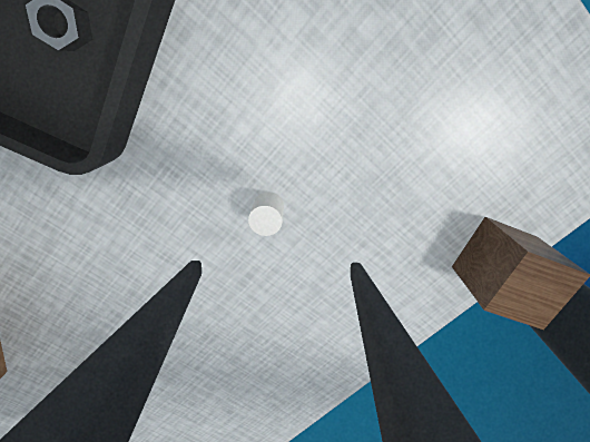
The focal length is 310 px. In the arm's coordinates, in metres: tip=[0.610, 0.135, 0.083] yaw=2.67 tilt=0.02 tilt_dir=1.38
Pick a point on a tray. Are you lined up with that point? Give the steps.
Tray: at (38, 78)
Spot straight below the gripper: (286, 192)
Gap right in the picture: about -0.158 m
Gap up in the picture: about 0.078 m
Picture right, in the arm's axes = (cos(yaw), sin(yaw)) = (cos(2.67), sin(2.67)) = (-0.891, 0.454)
Picture up, in the arm's axes = (-sin(yaw), cos(yaw)) = (-0.454, -0.891)
Move = gap right * picture right + gap up * picture up = -0.158 * (-0.891, 0.454) + 0.078 * (-0.454, -0.891) = (0.105, -0.141) m
New position = tip + move = (0.610, 0.135) + (0.105, -0.141) = (0.715, -0.006) m
Length of the move = sqrt(0.105^2 + (-0.141)^2) = 0.176 m
Lined up (within 0.02 m)? 0.176 >= 0.02, so no
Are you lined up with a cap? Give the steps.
Cap: at (266, 214)
Spot straight below the gripper: (286, 192)
Gap right in the picture: about -0.012 m
Gap up in the picture: about -0.006 m
Picture right, in the arm's axes = (cos(yaw), sin(yaw)) = (cos(2.67), sin(2.67)) = (-0.891, 0.454)
Picture up, in the arm's axes = (-sin(yaw), cos(yaw)) = (-0.454, -0.891)
Move = gap right * picture right + gap up * picture up = -0.012 * (-0.891, 0.454) + (-0.006) * (-0.454, -0.891) = (0.013, 0.000) m
New position = tip + move = (0.610, 0.135) + (0.013, 0.000) = (0.623, 0.135) m
Length of the move = sqrt(0.013^2 + 0.000^2) = 0.013 m
Lined up (within 0.02 m)? 0.013 < 0.02, so yes
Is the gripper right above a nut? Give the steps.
Nut: at (47, 26)
Spot straight below the gripper: (286, 192)
Gap right in the picture: about -0.139 m
Gap up in the picture: about 0.108 m
Picture right, in the arm's axes = (cos(yaw), sin(yaw)) = (cos(2.67), sin(2.67)) = (-0.891, 0.454)
Picture up, in the arm's axes = (-sin(yaw), cos(yaw)) = (-0.454, -0.891)
Move = gap right * picture right + gap up * picture up = -0.139 * (-0.891, 0.454) + 0.108 * (-0.454, -0.891) = (0.075, -0.159) m
New position = tip + move = (0.610, 0.135) + (0.075, -0.159) = (0.685, -0.024) m
Length of the move = sqrt(0.075^2 + (-0.159)^2) = 0.176 m
Lined up (within 0.02 m)? 0.176 >= 0.02, so no
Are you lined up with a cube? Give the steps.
Cube: at (517, 274)
Spot straight below the gripper: (286, 192)
Gap right in the picture: about 0.154 m
Gap up in the picture: about -0.036 m
Picture right, in the arm's axes = (cos(yaw), sin(yaw)) = (cos(2.67), sin(2.67)) = (-0.891, 0.454)
Picture up, in the arm's axes = (-sin(yaw), cos(yaw)) = (-0.454, -0.891)
Move = gap right * picture right + gap up * picture up = 0.154 * (-0.891, 0.454) + (-0.036) * (-0.454, -0.891) = (-0.121, 0.102) m
New position = tip + move = (0.610, 0.135) + (-0.121, 0.102) = (0.489, 0.237) m
Length of the move = sqrt((-0.121)^2 + 0.102^2) = 0.158 m
Lined up (within 0.02 m)? 0.158 >= 0.02, so no
